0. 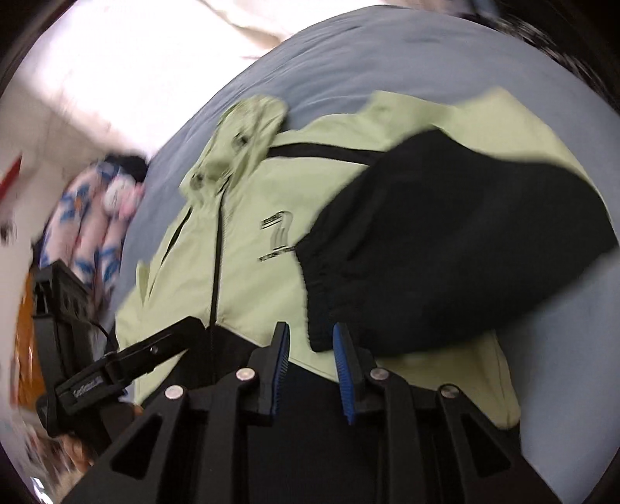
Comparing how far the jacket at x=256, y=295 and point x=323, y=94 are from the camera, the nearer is the jacket at x=256, y=295.
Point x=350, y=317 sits 164 millimetres from the camera.
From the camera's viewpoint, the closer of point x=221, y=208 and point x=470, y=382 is point x=470, y=382.
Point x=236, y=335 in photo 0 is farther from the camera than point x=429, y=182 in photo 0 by 84 millimetres.
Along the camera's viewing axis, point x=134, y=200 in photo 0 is 763 millimetres out.
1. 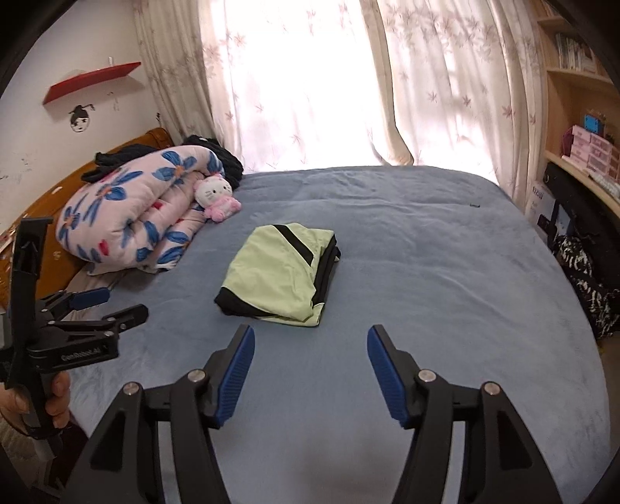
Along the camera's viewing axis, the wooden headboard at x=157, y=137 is 1225 millimetres out.
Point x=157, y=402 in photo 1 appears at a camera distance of 63 millimetres.
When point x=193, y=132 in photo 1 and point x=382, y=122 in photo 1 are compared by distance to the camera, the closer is point x=382, y=122 in photo 1.
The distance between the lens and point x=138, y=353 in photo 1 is 491 millimetres.
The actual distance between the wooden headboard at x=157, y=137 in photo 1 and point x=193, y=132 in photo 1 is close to 292 millimetres.
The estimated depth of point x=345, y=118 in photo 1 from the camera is 1068 millimetres.
